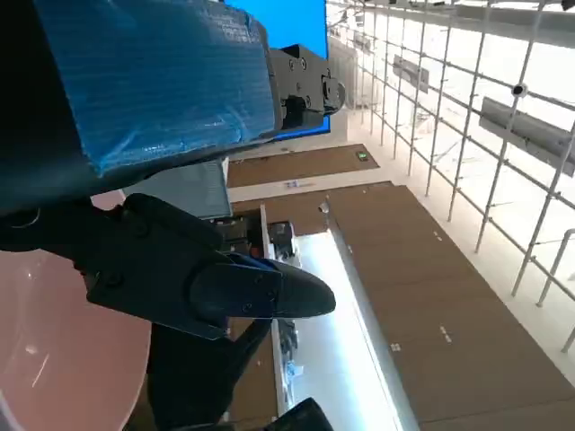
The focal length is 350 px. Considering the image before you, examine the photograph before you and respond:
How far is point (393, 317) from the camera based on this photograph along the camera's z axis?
2466 millimetres

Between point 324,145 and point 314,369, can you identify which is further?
point 324,145

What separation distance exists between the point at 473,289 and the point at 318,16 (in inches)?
91.60

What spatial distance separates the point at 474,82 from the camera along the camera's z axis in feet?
10.671

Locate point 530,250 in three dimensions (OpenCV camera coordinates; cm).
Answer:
(197.4, 26.2, 282.1)

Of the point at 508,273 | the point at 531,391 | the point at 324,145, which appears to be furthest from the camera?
the point at 324,145

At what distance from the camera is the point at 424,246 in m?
3.068

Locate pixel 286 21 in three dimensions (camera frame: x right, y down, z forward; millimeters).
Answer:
(-1, -671, 1194)

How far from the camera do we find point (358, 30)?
16.182 feet

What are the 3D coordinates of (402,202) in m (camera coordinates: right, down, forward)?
(1.176, -0.155, 3.580)

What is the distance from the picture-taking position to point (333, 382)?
2381mm

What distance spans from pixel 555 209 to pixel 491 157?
76.4 centimetres

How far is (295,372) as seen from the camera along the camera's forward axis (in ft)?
7.994

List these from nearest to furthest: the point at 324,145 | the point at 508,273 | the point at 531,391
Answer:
the point at 531,391 < the point at 508,273 < the point at 324,145

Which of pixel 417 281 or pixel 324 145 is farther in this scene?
pixel 324 145

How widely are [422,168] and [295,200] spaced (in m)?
1.644

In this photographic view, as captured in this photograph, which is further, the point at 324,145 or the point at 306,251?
the point at 324,145

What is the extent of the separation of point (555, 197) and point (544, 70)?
3.132 ft

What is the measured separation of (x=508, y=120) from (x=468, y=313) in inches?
65.03

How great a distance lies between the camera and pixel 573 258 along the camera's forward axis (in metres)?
2.532

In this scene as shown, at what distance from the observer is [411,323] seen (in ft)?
7.937

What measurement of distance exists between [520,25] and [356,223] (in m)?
2.003

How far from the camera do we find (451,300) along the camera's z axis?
8.478 feet
